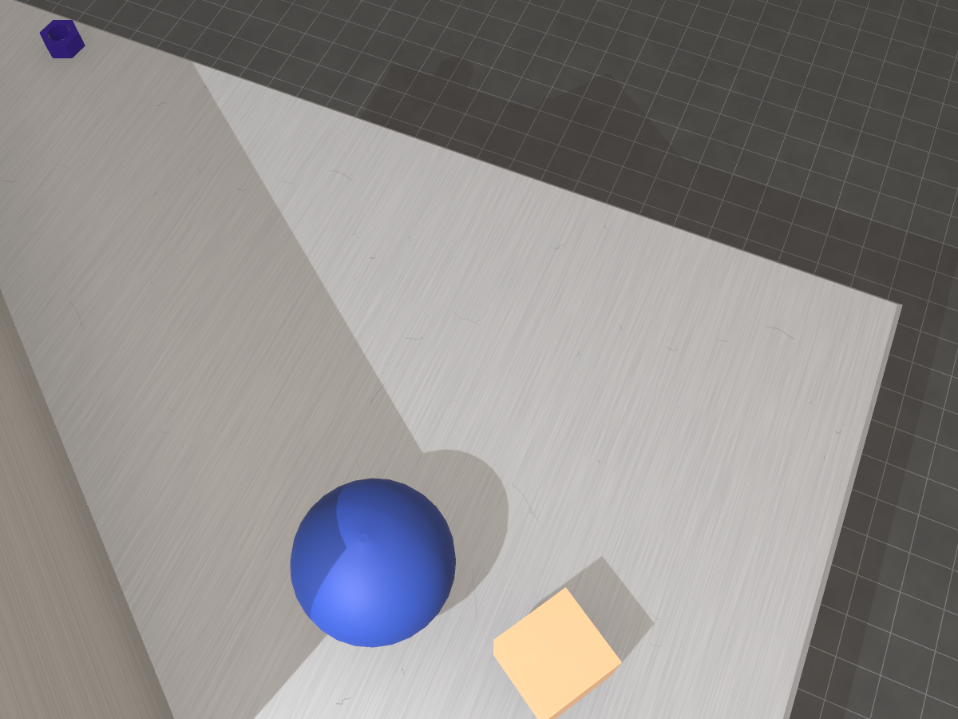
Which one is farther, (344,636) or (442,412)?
(442,412)

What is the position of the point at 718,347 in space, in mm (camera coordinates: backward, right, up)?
(-295, 75, 4)

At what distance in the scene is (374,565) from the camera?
0.223m

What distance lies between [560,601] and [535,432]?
6.0cm

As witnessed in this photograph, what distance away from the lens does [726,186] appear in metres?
1.458

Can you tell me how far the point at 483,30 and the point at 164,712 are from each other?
1523mm

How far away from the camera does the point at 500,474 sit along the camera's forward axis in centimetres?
27.7

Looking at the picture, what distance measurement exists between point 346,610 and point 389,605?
0.41 inches

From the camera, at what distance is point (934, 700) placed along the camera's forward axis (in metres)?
1.116

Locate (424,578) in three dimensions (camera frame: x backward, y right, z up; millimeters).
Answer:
(-228, -13, -53)

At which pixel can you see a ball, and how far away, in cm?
(373, 562), 22.3 cm

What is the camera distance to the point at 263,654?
254mm

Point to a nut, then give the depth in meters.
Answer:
(59, 33), 0.355 meters

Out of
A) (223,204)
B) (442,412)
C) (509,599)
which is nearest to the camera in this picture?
(509,599)

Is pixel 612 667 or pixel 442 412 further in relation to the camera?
pixel 442 412

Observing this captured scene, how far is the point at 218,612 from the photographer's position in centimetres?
25.9

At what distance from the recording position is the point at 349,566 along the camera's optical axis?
223 mm

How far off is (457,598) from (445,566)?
0.030m

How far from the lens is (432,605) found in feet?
0.761
